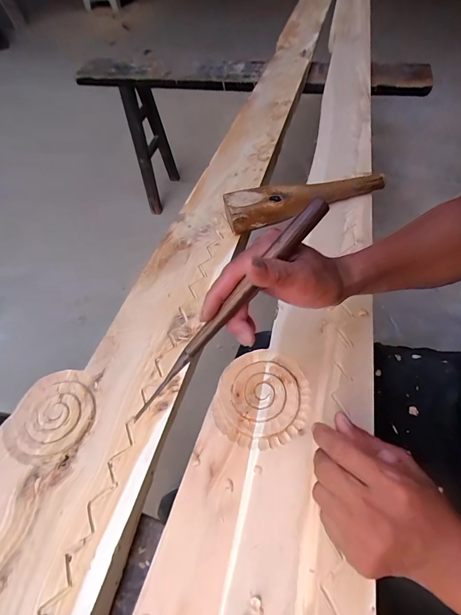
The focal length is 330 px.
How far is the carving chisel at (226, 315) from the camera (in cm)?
28.5
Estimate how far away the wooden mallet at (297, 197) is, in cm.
55.5
